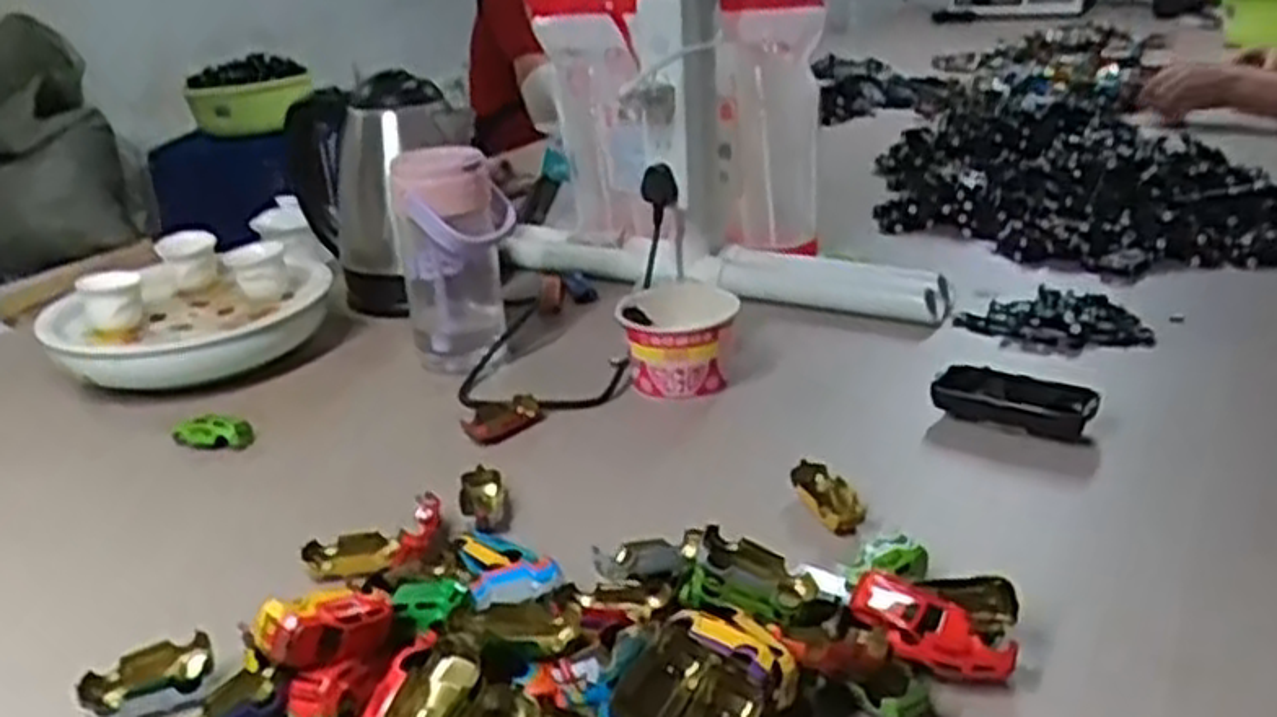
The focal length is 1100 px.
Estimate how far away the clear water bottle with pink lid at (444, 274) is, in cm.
92.6
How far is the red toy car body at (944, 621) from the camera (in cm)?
54.2
